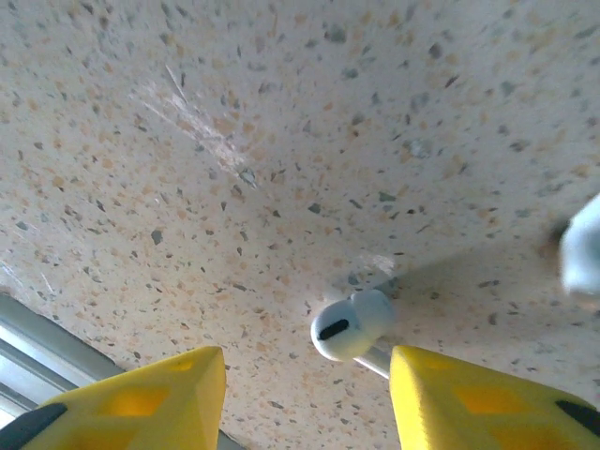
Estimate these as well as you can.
How far must the arm move sideways so the gripper is aligned with the earbud near column 352, row 324 (inches)? Just the number. Count left as positive.
-0.5
how far ahead of the gripper tips is the earbud near column 352, row 324 along its axis
(in inches) Just the number.
0.3
